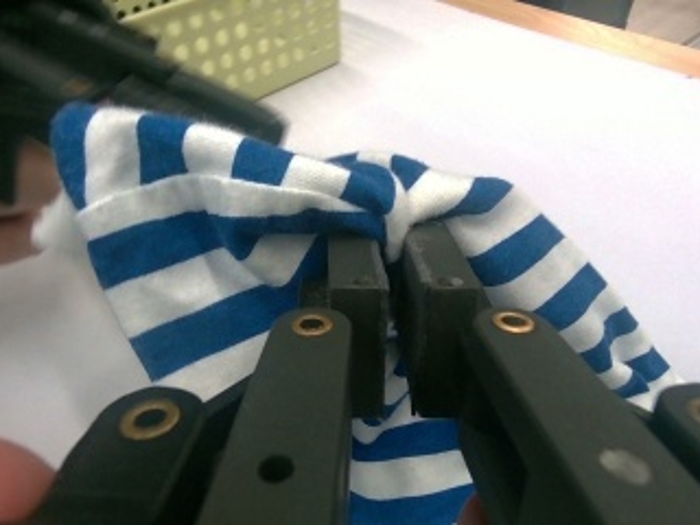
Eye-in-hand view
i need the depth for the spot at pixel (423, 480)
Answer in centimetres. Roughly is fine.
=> Approximately 15 cm.
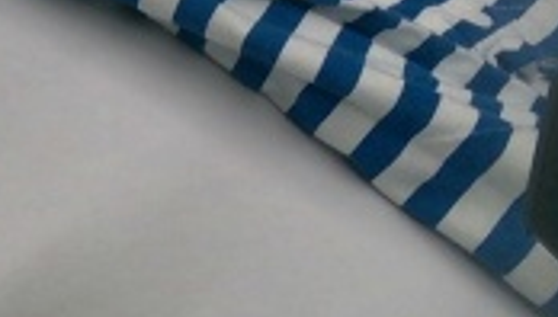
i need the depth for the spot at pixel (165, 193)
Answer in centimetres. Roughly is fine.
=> Approximately 16 cm.
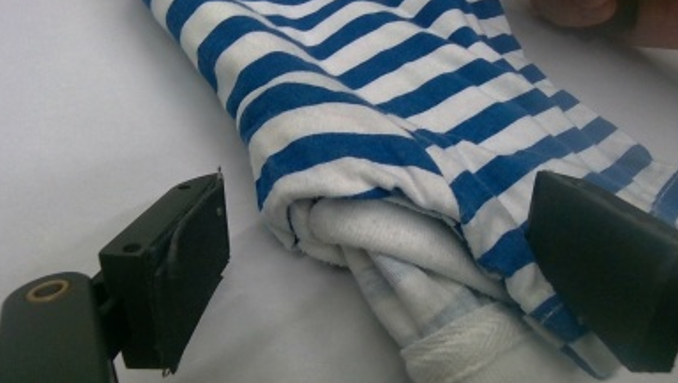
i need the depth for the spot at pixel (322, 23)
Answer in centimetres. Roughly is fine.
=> Approximately 16 cm.
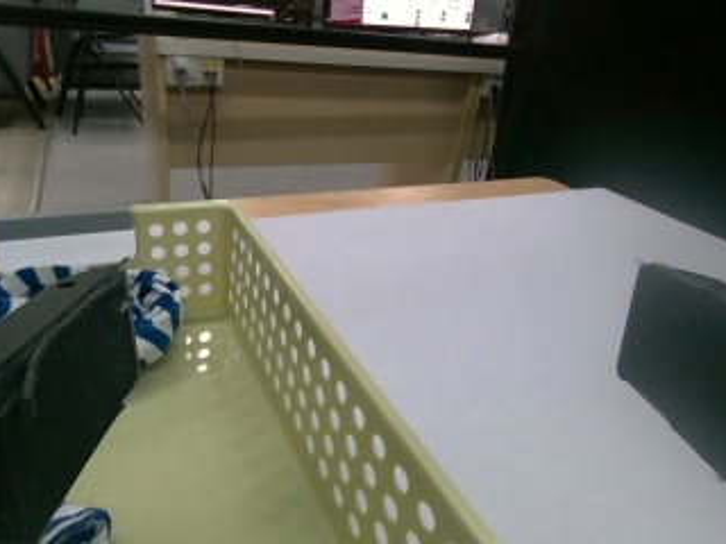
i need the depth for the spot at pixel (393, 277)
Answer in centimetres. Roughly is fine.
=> Approximately 44 cm.
